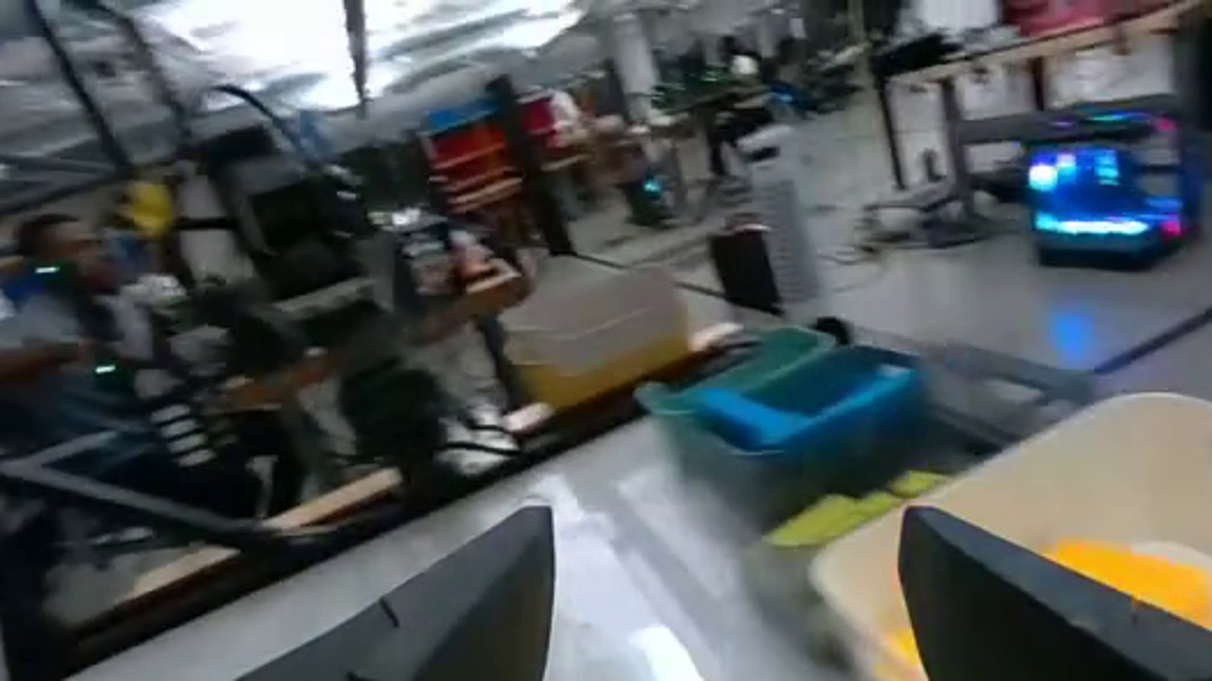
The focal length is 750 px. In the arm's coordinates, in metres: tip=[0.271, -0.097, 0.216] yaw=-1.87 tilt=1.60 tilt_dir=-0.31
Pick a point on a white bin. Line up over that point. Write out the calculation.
White bin: pixel (1171, 474)
Going straight down, the gripper lands: below the picture
Offset right in the picture ≈ 0.200 m
Offset up in the picture ≈ 0.232 m
Picture right, in the arm's axes = (cos(yaw), sin(yaw)) = (cos(-1.87), sin(-1.87)) = (-0.295, -0.956)
Picture up, in the arm's axes = (-sin(yaw), cos(yaw)) = (0.956, -0.295)
Move = offset right × picture right + offset up × picture up = 0.200 × (-0.295, -0.956) + 0.232 × (0.956, -0.295) = (0.163, -0.260) m
New position = tip + move = (0.271, -0.097) + (0.163, -0.260) = (0.434, -0.357) m
Distance to move = √(0.163² + (-0.260)²) = 0.307 m
Lined up to begin with (within 0.02 m)? 0.307 ≥ 0.02, so no
